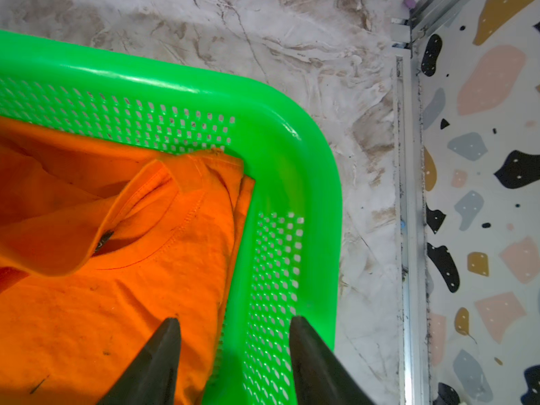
Must the end effector translate rightward to align with the cloth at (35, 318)?

no

Figure out if the end effector must move up or down in its own image frame to point at the green basket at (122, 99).

up

Operator check: the green basket left or right of TCP?

left

How far forward of the tool tip is the cloth, along the tool axis, in cm?

~5.4 cm

How far should the end effector advance along its axis to be level with the green basket, in cm?

~8.9 cm

